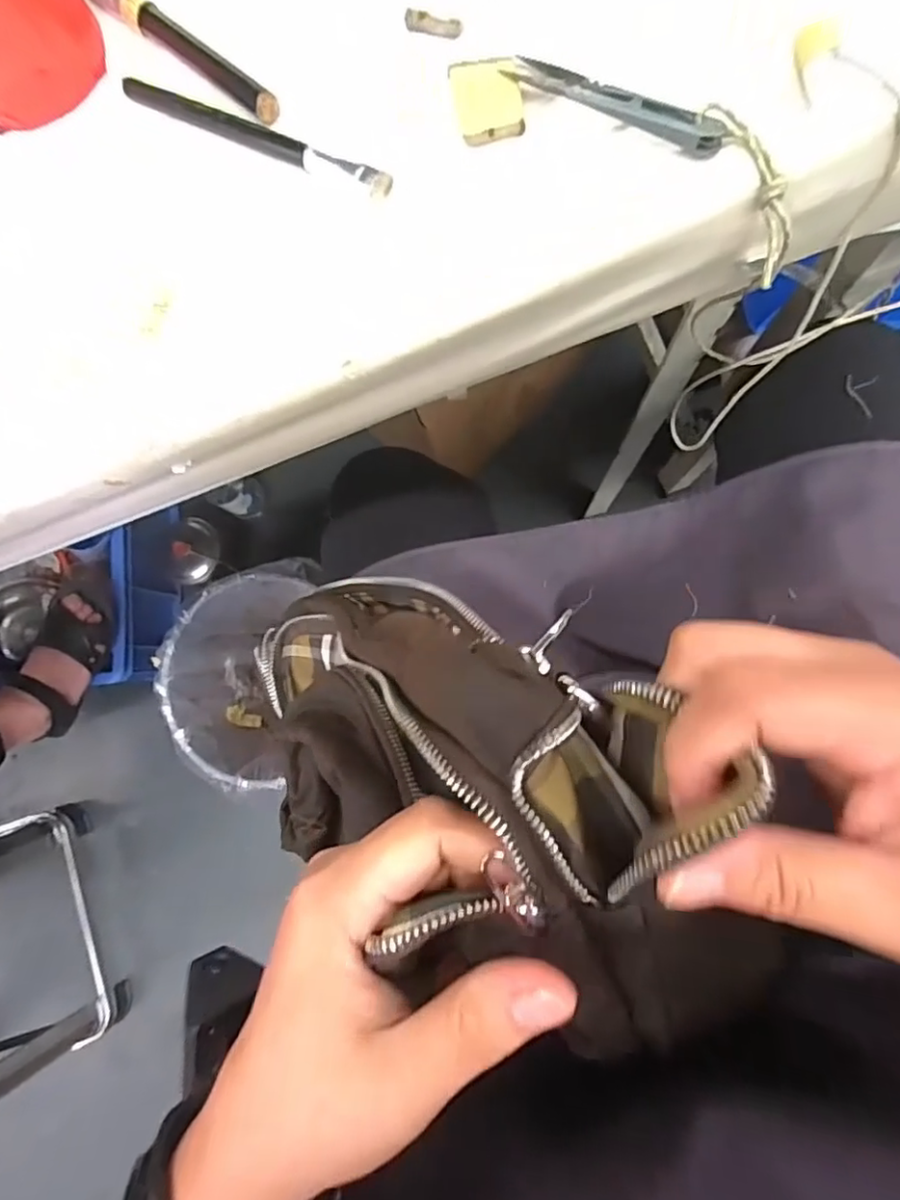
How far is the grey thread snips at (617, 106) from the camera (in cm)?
26.4
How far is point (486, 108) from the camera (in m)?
0.275
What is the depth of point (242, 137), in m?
0.287
